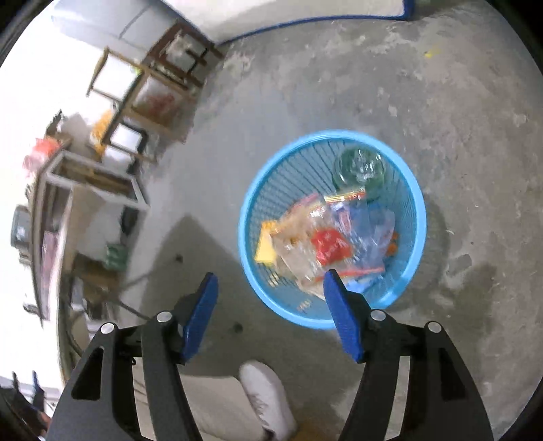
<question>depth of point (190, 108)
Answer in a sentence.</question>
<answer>The camera's distance to point (190, 108) comes out to 106cm.</answer>
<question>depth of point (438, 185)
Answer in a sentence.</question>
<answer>The camera's distance to point (438, 185) comes out to 32cm.</answer>
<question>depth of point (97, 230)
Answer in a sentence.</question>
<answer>The camera's distance to point (97, 230) comes out to 118cm.</answer>
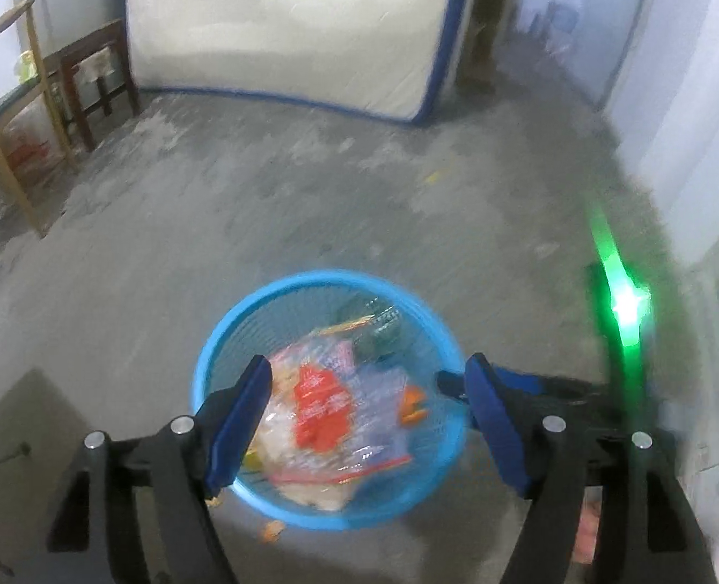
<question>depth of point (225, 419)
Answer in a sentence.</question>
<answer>The camera's distance to point (225, 419) comes out to 8cm.</answer>
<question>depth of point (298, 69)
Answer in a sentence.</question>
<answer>The camera's distance to point (298, 69) comes out to 91cm.</answer>
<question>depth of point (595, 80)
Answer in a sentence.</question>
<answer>The camera's distance to point (595, 80) comes out to 149cm.</answer>
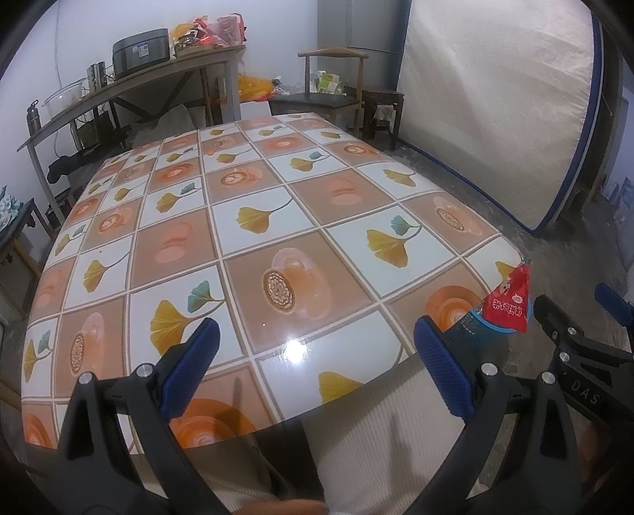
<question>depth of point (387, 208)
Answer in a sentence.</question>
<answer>The camera's distance to point (387, 208) comes out to 26cm.</answer>
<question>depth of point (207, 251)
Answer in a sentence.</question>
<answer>The camera's distance to point (207, 251) comes out to 21cm.</answer>
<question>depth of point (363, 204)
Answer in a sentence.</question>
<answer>The camera's distance to point (363, 204) comes out to 27cm.</answer>
